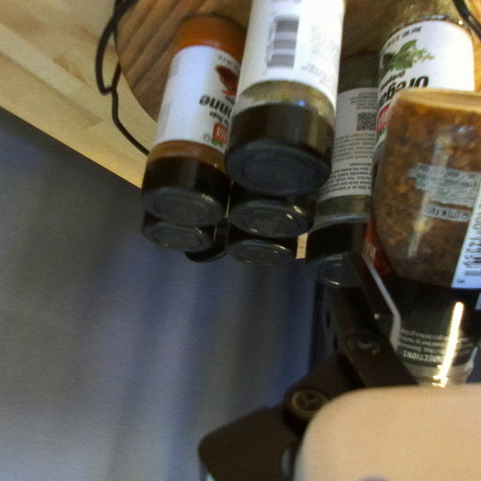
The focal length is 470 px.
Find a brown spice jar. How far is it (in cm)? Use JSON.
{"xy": [461, 131], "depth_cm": 10.7}
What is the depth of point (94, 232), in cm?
64.6
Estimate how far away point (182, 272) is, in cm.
75.1
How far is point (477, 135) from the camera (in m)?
0.106
